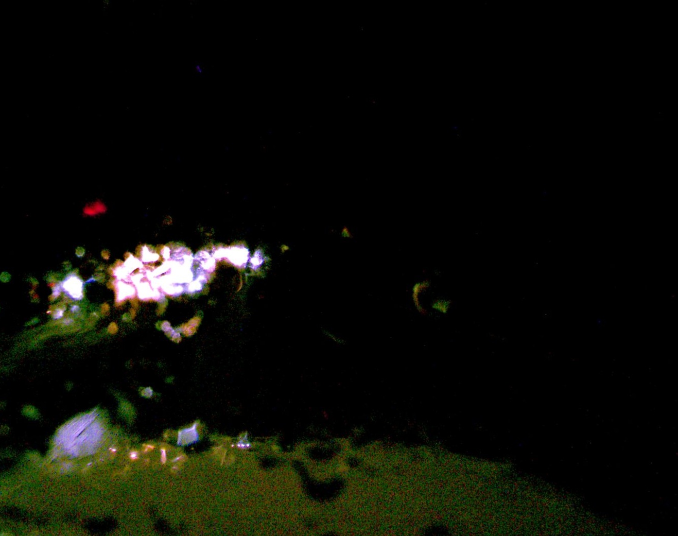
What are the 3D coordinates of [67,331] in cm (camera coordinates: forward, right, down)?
(896, -526, 122)

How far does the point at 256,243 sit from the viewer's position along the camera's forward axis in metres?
66.3

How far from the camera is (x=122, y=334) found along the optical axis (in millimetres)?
8570

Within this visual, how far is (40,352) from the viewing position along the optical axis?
22.1 feet

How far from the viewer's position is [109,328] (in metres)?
9.40

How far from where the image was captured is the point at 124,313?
11959mm

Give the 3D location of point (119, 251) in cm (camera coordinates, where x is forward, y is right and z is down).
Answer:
(973, -458, -33)

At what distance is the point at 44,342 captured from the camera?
760cm

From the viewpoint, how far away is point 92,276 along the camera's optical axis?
1521cm

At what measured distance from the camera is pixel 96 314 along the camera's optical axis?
11.8 m

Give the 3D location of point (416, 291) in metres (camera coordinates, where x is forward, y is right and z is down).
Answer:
(17.43, 2.41, 0.77)

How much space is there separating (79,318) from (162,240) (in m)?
2.99

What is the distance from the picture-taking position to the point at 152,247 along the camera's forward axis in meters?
9.98
